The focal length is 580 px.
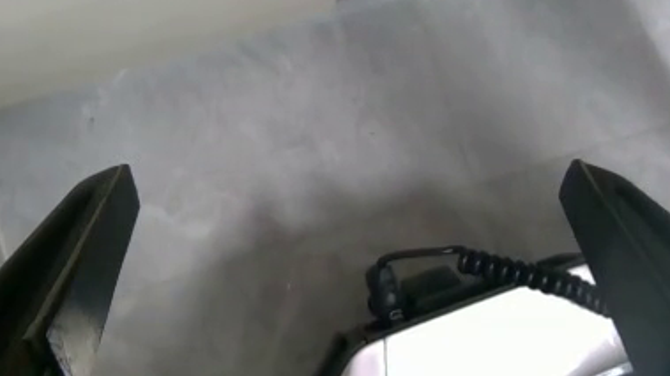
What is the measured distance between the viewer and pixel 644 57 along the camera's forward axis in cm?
74.6

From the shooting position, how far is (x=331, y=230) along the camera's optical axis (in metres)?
0.69

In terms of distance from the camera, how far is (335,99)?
70.1 centimetres

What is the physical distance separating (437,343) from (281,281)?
26.0 centimetres

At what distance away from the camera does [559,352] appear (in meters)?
0.48

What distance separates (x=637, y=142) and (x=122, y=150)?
2.062ft

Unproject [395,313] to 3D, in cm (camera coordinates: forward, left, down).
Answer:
(48.3, -5.0, 10.5)

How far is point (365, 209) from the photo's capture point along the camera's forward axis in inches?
27.41

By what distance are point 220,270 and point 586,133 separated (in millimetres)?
480

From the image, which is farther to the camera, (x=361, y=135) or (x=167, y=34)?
(x=361, y=135)

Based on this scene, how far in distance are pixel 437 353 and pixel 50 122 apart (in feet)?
1.63

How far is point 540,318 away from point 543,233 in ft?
0.87

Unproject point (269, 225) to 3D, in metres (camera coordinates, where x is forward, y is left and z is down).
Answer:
(0.680, 0.078, 0.044)

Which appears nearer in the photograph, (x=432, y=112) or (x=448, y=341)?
(x=448, y=341)

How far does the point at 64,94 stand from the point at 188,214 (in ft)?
0.65

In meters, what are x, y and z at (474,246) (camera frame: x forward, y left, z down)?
(0.708, -0.169, 0.071)

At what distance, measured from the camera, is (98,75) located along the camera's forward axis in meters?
0.55

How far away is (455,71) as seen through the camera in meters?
0.72

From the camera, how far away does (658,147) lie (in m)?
0.74

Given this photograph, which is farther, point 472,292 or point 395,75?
point 395,75

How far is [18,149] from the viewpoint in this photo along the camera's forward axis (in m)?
0.65
